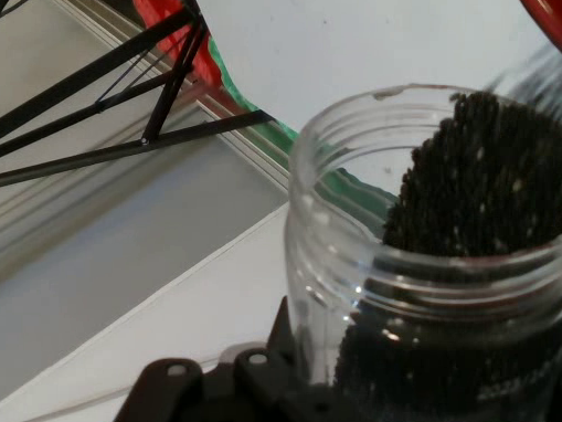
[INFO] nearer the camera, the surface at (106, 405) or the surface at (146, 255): the surface at (106, 405)
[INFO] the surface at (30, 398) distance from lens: 82.1 cm
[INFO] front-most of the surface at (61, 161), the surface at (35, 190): the surface at (61, 161)
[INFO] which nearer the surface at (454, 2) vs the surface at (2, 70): the surface at (454, 2)
